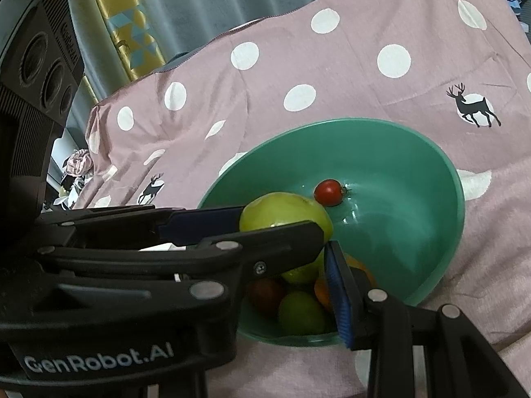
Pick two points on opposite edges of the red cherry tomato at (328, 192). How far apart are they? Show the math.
Physical size ≈ 3.0 cm
Edge pixels: (317, 185), (341, 201)
Apparent size = sqrt((341 - 317)^2 + (201 - 185)^2) = 29 px
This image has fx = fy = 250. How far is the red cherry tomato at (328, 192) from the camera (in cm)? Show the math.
Distance from the camera = focal length * physical size / apparent size = 250 * 3.0 / 29 = 25.9 cm
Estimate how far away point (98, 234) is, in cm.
8.9
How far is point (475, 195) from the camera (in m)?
0.194
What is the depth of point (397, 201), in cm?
22.5
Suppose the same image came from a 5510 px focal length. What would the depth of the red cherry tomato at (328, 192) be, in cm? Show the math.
Distance from the camera = focal length * physical size / apparent size = 5510 * 3.0 / 29 = 570.0 cm
